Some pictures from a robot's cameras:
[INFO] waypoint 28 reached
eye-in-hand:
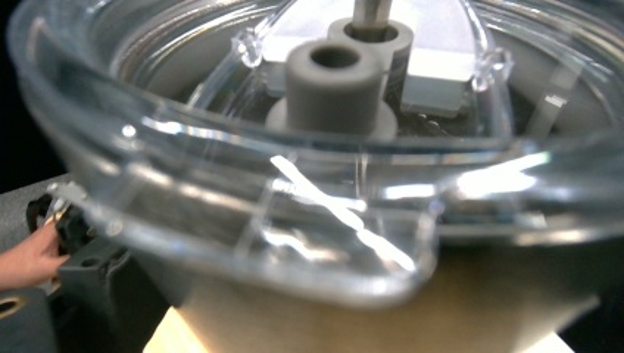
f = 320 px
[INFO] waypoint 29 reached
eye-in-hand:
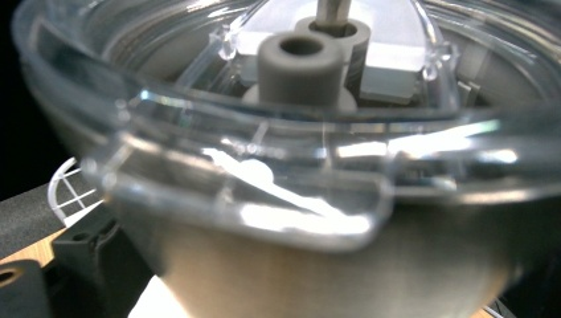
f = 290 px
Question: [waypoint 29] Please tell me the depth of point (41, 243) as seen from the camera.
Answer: 44.8 cm.

